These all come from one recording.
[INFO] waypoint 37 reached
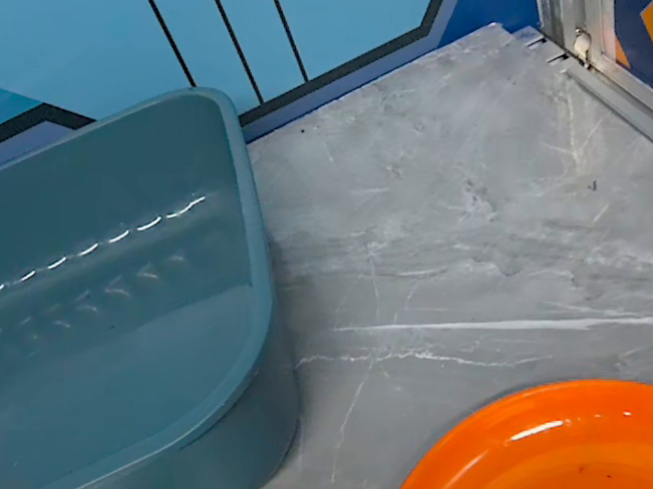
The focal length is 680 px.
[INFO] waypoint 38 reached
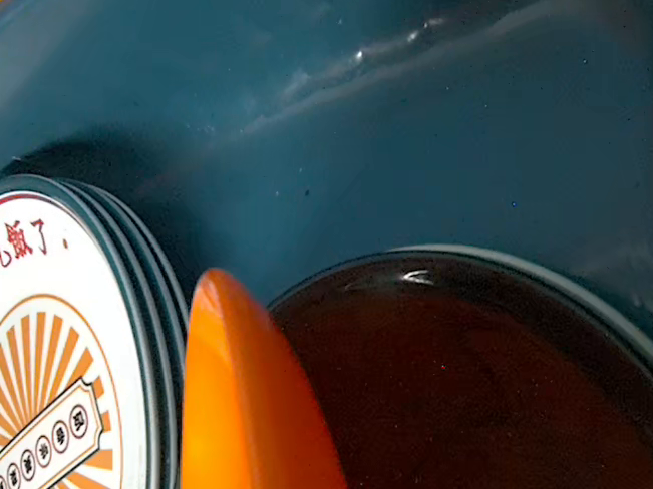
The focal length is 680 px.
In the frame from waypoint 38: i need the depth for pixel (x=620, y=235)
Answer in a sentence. Along the camera's viewing axis, pixel (x=620, y=235) is 6.2 inches out.
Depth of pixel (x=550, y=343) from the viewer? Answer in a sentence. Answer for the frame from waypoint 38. The depth of pixel (x=550, y=343) is 5.4 inches.
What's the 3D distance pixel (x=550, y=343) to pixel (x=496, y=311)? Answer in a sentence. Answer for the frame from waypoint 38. Between pixel (x=550, y=343) and pixel (x=496, y=311), the distance is 0.5 inches.
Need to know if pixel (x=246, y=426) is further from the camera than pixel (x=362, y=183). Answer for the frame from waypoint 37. no
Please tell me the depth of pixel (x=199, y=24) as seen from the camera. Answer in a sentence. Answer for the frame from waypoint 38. Along the camera's viewing axis, pixel (x=199, y=24) is 8.0 inches out.
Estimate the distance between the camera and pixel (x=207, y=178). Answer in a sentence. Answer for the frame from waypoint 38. From the lens, pixel (x=207, y=178) is about 9.7 inches away.
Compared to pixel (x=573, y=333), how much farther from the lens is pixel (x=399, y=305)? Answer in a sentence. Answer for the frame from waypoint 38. Subtracting the depth of pixel (x=573, y=333) from that of pixel (x=399, y=305) gives 0.9 inches.
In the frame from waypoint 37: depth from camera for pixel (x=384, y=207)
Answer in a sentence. The depth at pixel (x=384, y=207) is 15.4 inches.
